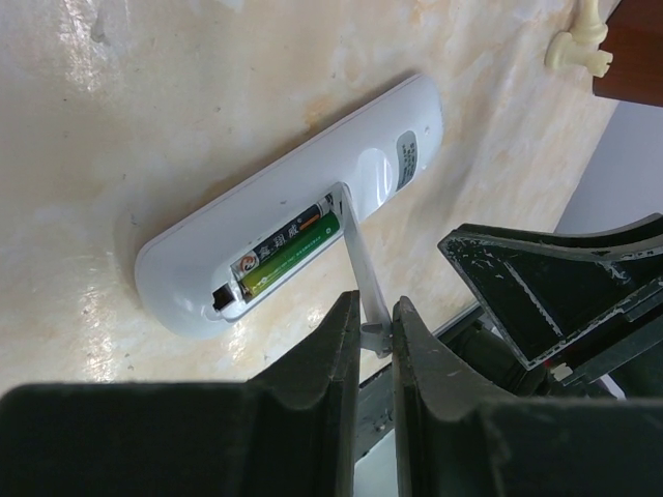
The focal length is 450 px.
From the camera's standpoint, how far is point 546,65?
0.961ft

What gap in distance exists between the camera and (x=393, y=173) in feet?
0.590

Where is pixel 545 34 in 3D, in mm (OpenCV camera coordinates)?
(136, -136, 271)

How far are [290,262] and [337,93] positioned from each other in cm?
6.5

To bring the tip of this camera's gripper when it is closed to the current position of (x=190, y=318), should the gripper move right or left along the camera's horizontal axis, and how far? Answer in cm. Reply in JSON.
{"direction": "left", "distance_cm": 5.8}

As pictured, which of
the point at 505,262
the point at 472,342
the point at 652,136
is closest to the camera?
the point at 505,262

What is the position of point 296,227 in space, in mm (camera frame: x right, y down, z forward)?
(-12, -7, 157)

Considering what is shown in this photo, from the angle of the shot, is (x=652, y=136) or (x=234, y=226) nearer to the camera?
(x=234, y=226)

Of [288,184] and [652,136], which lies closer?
[288,184]

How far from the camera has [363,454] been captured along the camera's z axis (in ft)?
1.348

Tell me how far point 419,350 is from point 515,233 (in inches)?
6.65

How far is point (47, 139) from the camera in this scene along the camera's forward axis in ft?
0.356

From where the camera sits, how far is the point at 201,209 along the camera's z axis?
14.5 centimetres

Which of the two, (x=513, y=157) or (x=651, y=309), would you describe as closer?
(x=651, y=309)

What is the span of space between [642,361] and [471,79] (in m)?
0.168

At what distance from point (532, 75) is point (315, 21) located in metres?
0.207

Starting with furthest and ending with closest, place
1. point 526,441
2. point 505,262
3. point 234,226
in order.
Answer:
1. point 505,262
2. point 234,226
3. point 526,441

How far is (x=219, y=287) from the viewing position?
0.469 ft

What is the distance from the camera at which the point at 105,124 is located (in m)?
0.116

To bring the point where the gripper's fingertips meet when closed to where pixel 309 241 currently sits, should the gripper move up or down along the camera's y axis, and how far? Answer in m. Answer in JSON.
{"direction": "up", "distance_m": 0.022}

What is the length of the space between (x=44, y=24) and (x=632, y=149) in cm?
67.3

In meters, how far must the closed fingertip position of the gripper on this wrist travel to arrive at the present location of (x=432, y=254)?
0.178

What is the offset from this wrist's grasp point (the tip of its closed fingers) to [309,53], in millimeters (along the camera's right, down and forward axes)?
(-21, -84, 0)

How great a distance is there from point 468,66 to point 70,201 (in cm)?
19.1

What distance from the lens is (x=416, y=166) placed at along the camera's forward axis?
19.0cm

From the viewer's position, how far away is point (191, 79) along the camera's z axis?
0.125 meters

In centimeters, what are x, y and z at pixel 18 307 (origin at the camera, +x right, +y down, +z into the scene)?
(-8.1, 1.5, 12.4)
